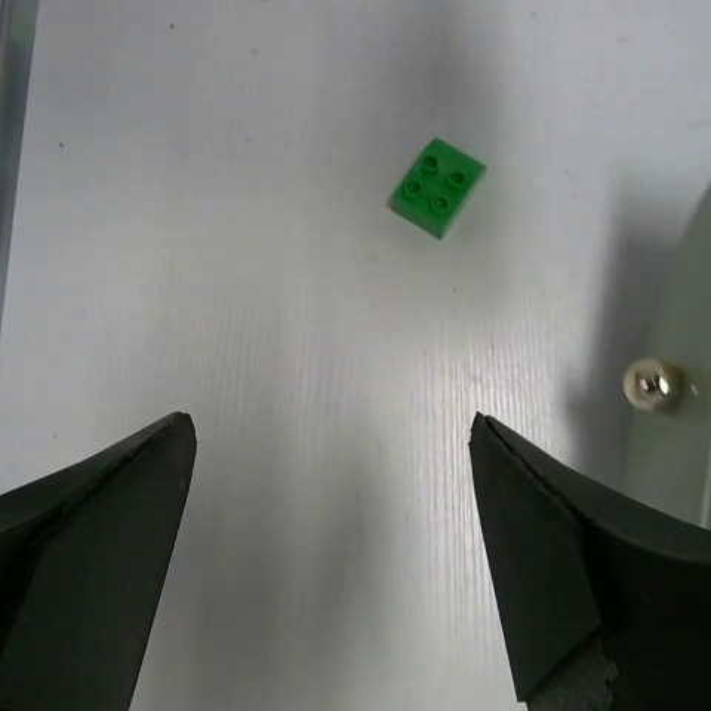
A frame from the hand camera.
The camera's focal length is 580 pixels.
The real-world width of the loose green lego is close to 33 mm.
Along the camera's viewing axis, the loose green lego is 296 mm out.
